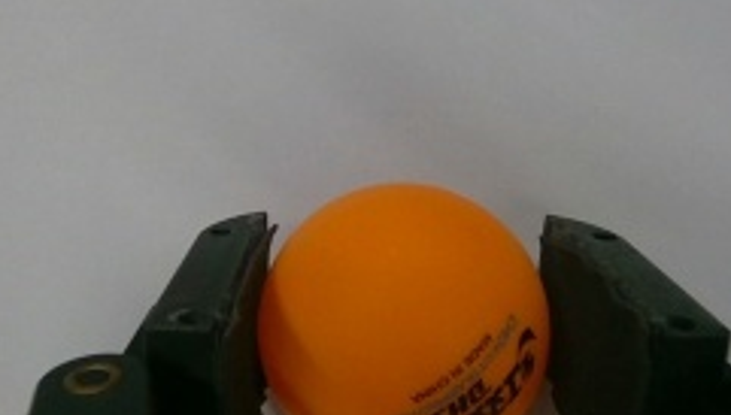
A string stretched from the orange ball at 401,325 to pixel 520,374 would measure 1.6 cm.
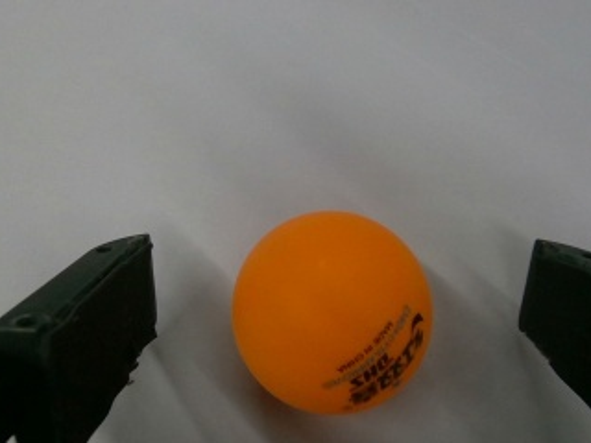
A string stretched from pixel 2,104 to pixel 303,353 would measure 12.8 cm.
